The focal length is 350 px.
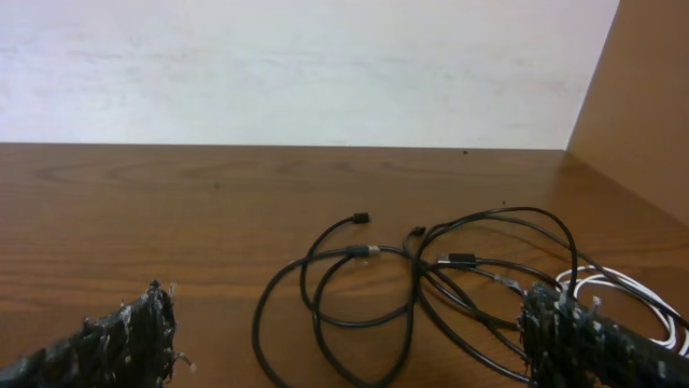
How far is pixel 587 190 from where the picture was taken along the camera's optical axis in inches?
21.26

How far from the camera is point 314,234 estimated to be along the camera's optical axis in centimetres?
40.0

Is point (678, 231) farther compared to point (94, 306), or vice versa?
point (678, 231)

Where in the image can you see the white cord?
[610,273]

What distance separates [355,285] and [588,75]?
585 millimetres

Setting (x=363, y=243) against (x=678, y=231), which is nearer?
(x=363, y=243)

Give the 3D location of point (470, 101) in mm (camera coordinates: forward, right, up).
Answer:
(614, 228, 160)

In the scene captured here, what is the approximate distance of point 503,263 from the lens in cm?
37.4

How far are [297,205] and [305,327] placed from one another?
187 millimetres

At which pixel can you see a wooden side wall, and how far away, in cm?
(634, 97), 53.7 cm

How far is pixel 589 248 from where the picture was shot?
410mm

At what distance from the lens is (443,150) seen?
64.1 centimetres

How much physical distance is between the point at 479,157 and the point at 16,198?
0.67 metres

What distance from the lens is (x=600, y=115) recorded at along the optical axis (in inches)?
23.56

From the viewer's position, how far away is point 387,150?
624 millimetres

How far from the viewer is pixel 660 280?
0.37 m

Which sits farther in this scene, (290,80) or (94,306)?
(290,80)

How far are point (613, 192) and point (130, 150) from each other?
2.507 ft

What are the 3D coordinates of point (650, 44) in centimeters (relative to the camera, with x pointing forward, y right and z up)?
(51.4, 45.9, 21.9)
